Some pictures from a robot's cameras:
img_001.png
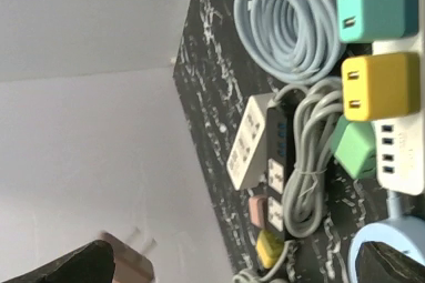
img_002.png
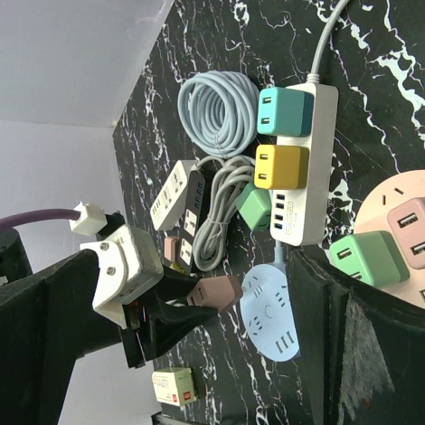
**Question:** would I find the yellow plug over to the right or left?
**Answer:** right

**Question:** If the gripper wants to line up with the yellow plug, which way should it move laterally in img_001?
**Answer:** right

